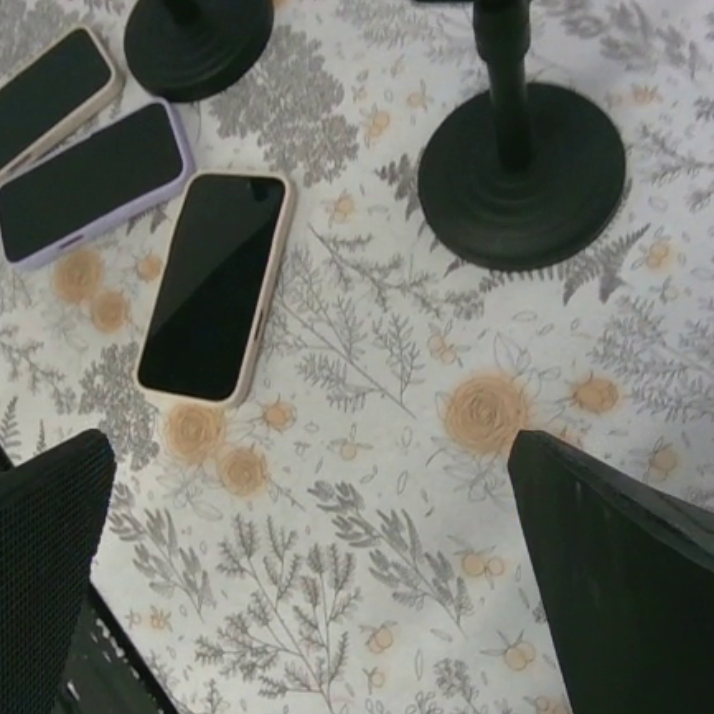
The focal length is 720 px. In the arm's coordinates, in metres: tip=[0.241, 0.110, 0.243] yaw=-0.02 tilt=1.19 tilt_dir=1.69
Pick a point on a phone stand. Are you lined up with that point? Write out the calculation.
Phone stand: at (205, 14)
Where the gripper would land if it went straight down: (466, 521)
Error right in the picture ≈ -0.154 m
Error up in the picture ≈ 0.345 m
Picture right, in the arm's axes = (cos(yaw), sin(yaw)) = (cos(-0.02), sin(-0.02)) = (1.000, -0.020)
Picture up, in the arm's axes = (-sin(yaw), cos(yaw)) = (0.020, 1.000)
Move = error right · picture right + error up · picture up = -0.154 · (1.000, -0.020) + 0.345 · (0.020, 1.000) = (-0.147, 0.348) m
New position = tip + move = (0.241, 0.110) + (-0.147, 0.348) = (0.094, 0.458) m
Length of the move = √((-0.147)² + 0.348²) = 0.378 m
Lined up (within 0.02 m)? 0.378 ≥ 0.02, so no
